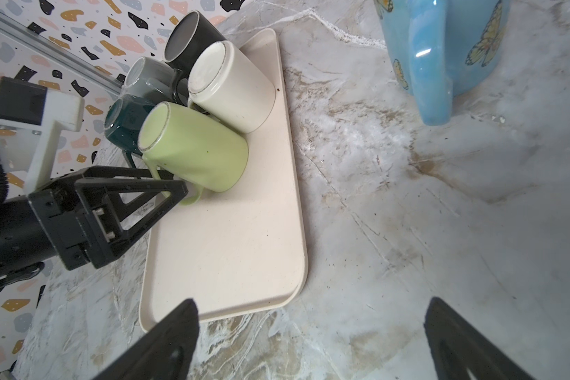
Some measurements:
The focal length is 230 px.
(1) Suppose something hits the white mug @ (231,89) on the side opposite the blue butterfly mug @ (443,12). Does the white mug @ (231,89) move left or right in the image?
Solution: right
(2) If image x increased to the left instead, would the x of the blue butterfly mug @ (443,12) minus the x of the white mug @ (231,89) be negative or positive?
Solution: negative
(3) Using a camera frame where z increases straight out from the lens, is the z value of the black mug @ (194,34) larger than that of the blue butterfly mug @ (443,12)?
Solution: yes
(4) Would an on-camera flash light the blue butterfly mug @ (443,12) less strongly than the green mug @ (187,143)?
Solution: no
